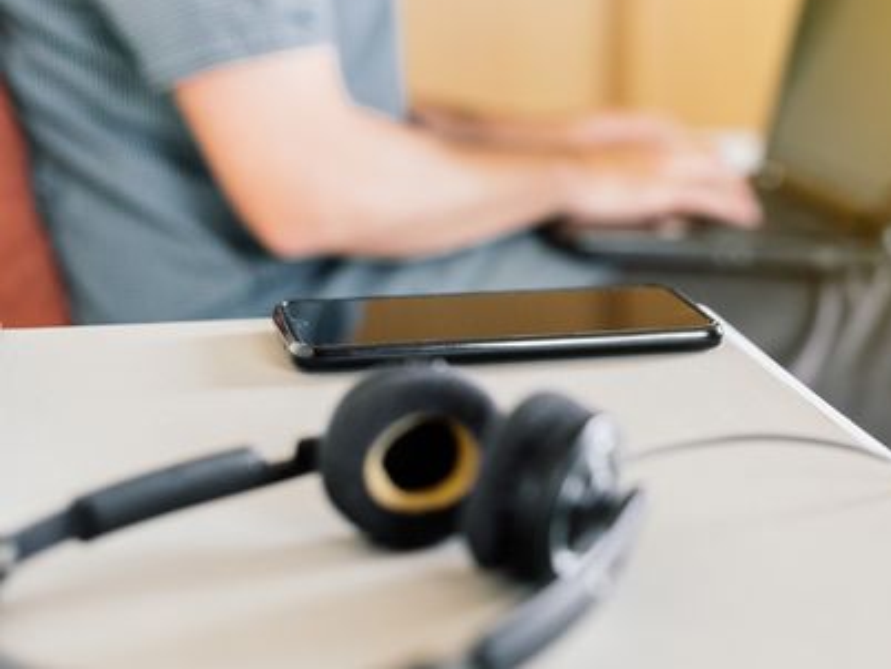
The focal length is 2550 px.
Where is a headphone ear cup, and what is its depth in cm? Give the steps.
Position in the image: (526, 488)
Edges: (502, 568), (555, 395)
Size in the image = sqrt((555 - 502)^2 + (568 - 395)^2) = 181 px
Actual size ≈ 5.2 cm
Distance from the camera = focal length * actual size / size in the image = 2550 * 5.2 / 181 = 73.3 cm
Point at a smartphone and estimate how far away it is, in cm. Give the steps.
Position in the image: (490, 324)
Edges: (278, 328), (712, 320)
Size in the image = sqrt((712 - 278)^2 + (328 - 320)^2) = 434 px
Actual size ≈ 15.6 cm
Distance from the camera = focal length * actual size / size in the image = 2550 * 15.6 / 434 = 91.7 cm
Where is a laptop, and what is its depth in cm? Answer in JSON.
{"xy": [845, 100], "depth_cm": 153.3}
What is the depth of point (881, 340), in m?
1.25
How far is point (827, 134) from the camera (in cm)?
155.3
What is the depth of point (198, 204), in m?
1.25
